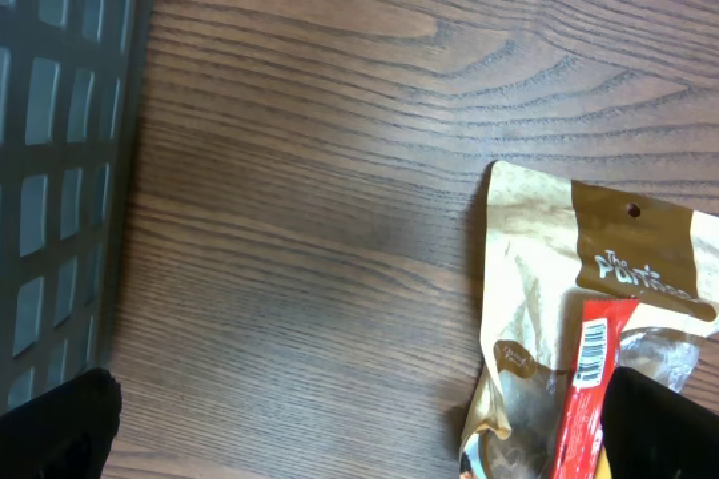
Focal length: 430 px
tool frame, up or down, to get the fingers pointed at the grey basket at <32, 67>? up
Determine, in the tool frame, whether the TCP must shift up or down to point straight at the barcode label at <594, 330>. down
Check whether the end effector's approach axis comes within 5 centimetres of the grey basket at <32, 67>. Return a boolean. false
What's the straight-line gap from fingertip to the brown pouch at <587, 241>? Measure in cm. 16.7
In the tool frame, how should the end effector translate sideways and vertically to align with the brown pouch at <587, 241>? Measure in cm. 11.6 right, 2.1 down
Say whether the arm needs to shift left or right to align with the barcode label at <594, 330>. right
